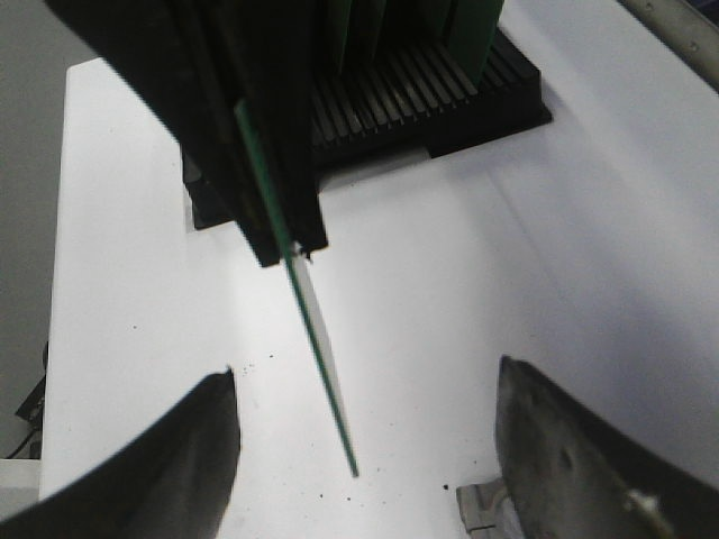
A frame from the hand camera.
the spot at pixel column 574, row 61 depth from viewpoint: 43 centimetres.
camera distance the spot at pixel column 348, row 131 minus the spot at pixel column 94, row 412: 6 centimetres.
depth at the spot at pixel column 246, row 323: 34 centimetres.
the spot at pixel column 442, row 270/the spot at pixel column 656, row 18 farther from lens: The spot at pixel column 656, row 18.
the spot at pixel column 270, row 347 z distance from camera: 33 centimetres.
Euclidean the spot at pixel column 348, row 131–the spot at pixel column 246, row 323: 15 centimetres.
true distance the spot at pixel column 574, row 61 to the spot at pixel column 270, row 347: 32 centimetres.
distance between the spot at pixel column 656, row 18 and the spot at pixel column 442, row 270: 27 centimetres.
